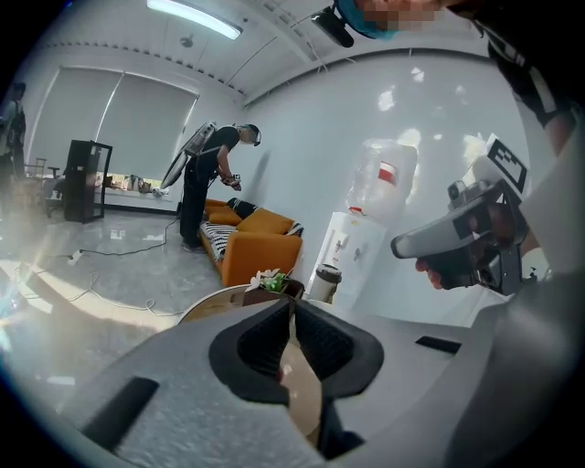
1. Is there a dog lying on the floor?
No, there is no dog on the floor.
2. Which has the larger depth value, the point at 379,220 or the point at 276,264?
point at 276,264
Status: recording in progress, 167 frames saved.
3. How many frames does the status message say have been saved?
The status message says 167 frames have been saved.
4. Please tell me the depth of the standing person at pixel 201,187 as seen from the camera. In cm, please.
118.5
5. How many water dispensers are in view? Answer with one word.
One
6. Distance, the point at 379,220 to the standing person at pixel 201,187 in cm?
152.7
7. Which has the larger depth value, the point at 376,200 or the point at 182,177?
point at 182,177
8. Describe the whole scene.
This is a bright indoor room with a shiny grey floor, white walls and a window with blinds. A person in dark clothes and a cap leans over an orange sofa with striped cushions, near a white water dispenser. In the foreground are dark gripper jaws, and another person on the right holds a grey handheld device.
